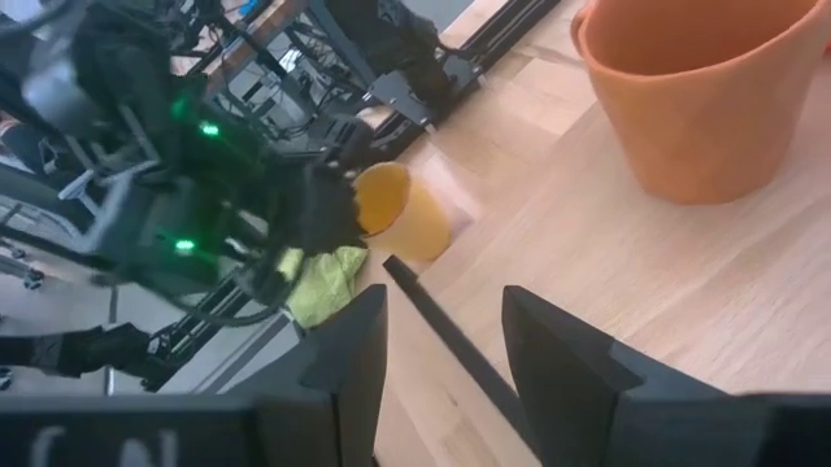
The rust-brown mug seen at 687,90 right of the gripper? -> yes
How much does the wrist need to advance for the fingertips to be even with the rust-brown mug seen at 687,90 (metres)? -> 0.070 m
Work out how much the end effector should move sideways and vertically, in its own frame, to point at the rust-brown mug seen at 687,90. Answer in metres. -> right: 0.092 m; up: 0.051 m
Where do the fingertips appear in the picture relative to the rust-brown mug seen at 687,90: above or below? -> below
